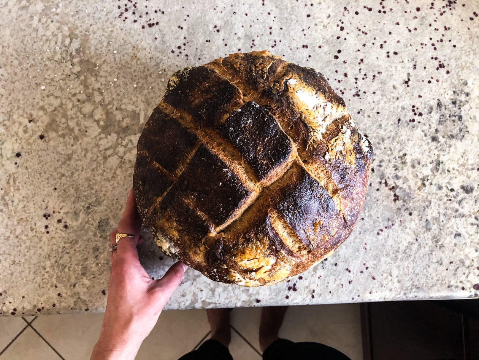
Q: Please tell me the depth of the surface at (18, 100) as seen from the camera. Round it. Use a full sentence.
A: Relative to the camera, the surface at (18, 100) sits at a depth of 66 centimetres.
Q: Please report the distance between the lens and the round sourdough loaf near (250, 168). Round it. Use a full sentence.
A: In this image, the depth of the round sourdough loaf near (250, 168) is roughly 46 centimetres.
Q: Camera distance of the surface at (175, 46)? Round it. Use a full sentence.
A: The photo places the surface at (175, 46) at a depth of 67 centimetres.
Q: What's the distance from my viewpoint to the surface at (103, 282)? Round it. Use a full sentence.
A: The estimated depth of the surface at (103, 282) from the camera is 64 centimetres.
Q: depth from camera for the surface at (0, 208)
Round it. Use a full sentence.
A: The distance between the lens and the surface at (0, 208) is 64 centimetres.
